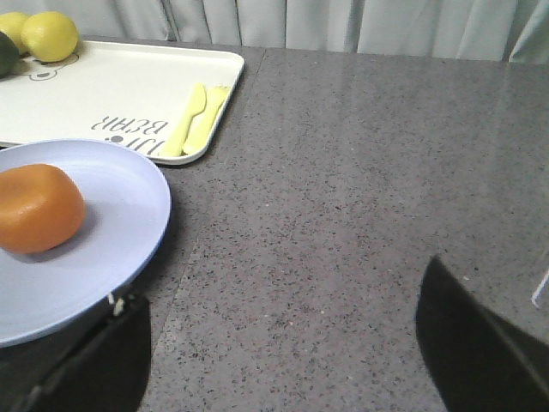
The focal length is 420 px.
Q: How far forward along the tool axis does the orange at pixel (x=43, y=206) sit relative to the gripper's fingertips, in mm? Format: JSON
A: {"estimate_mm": 199}
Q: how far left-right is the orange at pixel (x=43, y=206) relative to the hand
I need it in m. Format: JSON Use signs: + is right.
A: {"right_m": -0.177}
